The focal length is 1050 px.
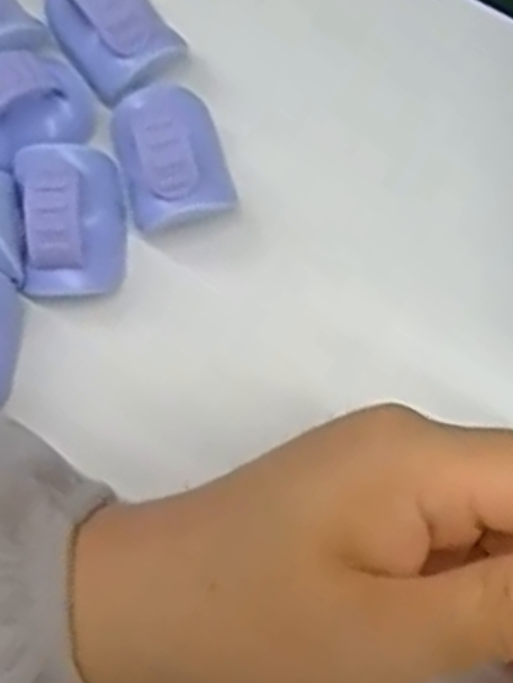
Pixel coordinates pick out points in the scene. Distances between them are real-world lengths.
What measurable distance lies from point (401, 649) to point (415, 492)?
31 millimetres

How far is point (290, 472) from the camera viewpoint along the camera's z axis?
0.218 meters

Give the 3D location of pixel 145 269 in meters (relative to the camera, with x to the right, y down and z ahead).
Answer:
(-0.031, -0.021, 0.313)

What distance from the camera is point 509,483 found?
0.208 meters

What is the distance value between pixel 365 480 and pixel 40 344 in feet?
0.445

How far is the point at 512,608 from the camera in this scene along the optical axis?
8.08 inches

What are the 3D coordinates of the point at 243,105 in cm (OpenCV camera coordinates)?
(-0.3, -7.3, 33.7)

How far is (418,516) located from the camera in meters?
0.207

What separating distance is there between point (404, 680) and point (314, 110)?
0.203m

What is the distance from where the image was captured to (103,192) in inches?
12.18

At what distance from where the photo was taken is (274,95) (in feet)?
1.132

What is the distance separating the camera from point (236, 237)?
315mm

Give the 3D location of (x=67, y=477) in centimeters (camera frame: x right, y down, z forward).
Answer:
(-4.3, 3.2, 24.7)

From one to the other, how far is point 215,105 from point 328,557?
174 mm

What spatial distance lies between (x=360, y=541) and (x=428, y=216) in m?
0.155

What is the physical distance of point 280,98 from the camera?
1.135ft

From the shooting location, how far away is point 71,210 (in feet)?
0.959

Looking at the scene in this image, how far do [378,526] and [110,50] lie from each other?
17.3 centimetres
